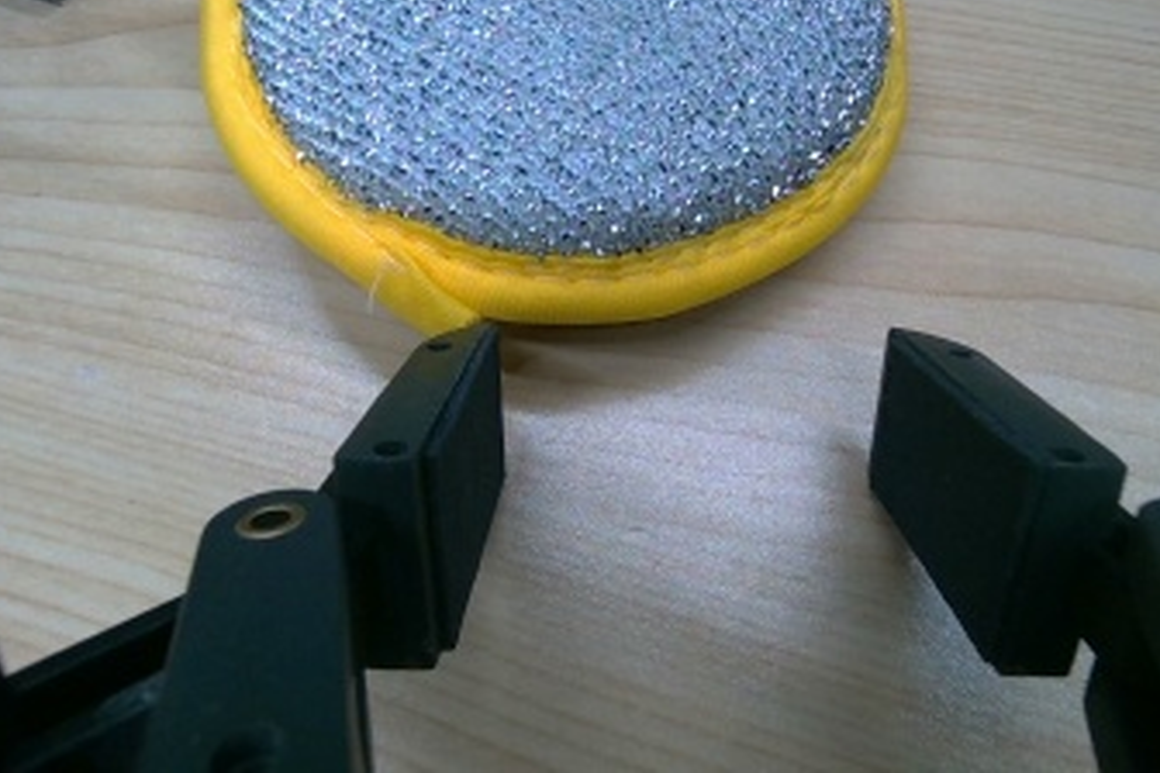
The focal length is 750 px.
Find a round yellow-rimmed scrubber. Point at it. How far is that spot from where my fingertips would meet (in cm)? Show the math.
Where the fingertips would meet: pixel (686, 402), depth ≈ 11.2 cm
Round yellow-rimmed scrubber: pixel (561, 129), depth ≈ 11.1 cm
Forward = object depth - fingertip depth = 11.1 - 11.2 = -0.1 cm
Right of the fingertips ≈ -1.9 cm
Down from the fingertips ≈ -4.0 cm
Straight-line distance = sqrt(forward^2 + right^2 + down^2) = sqrt((-0.1)^2 + (-1.9)^2 + (-4.0)^2) = 4.4 cm
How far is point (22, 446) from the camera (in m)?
0.11
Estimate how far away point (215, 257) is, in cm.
12.8
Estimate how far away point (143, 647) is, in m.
0.06
